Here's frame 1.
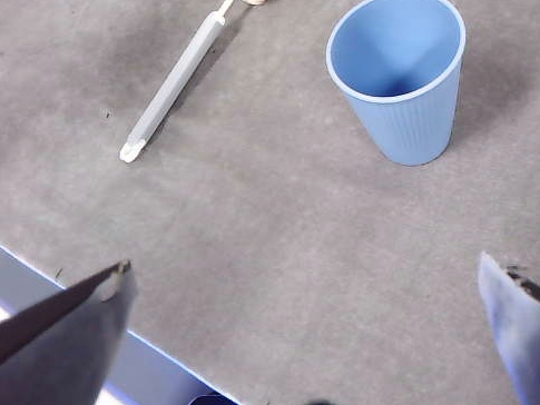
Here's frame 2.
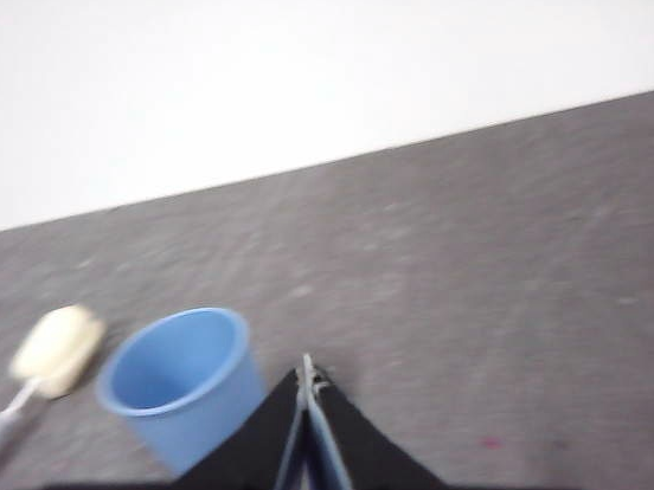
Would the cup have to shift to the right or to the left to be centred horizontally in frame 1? left
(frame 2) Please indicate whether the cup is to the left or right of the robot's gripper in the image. left
